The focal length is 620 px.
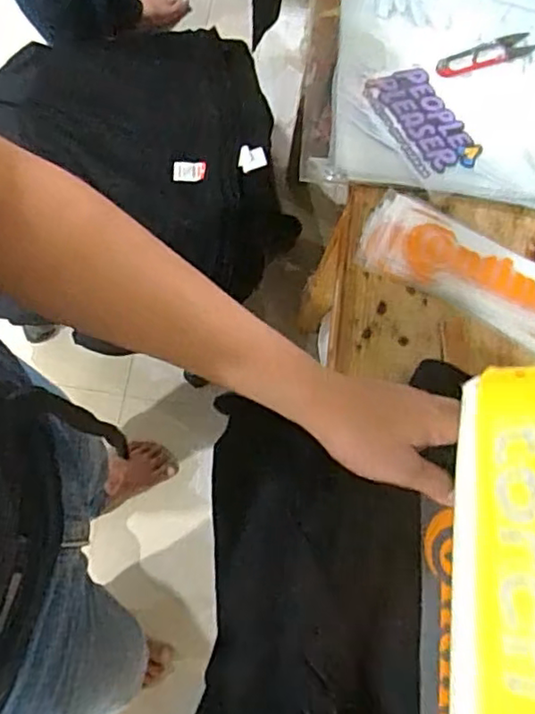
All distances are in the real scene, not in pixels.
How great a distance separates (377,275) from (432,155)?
0.142 meters

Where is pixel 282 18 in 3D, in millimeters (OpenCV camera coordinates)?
(40, -869, 1485)

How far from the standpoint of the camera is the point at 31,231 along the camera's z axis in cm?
31.7

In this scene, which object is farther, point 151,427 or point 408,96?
point 151,427

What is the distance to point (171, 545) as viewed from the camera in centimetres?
128.9

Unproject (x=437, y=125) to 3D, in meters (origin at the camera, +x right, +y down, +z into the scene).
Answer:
(0.177, -0.241, 0.620)

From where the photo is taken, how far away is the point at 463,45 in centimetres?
63.6

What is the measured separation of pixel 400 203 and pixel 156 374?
2.614 feet

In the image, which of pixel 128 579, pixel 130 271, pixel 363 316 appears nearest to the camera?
pixel 130 271

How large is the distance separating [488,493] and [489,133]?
528 mm

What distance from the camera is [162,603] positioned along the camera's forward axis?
1.272 metres

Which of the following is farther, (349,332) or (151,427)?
(151,427)

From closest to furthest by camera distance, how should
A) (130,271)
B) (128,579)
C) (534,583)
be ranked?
(534,583)
(130,271)
(128,579)

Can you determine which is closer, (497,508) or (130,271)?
(497,508)

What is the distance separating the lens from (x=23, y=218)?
1.026 feet

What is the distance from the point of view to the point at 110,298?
13.75 inches

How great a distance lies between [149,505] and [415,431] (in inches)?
38.30

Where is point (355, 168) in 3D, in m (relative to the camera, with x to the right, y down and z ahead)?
(0.089, -0.191, 0.607)

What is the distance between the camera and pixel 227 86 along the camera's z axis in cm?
102.2

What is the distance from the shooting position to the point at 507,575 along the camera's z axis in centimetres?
18.3

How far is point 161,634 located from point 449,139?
3.484 ft

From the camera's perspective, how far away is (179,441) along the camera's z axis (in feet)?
4.320

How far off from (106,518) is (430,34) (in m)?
1.047
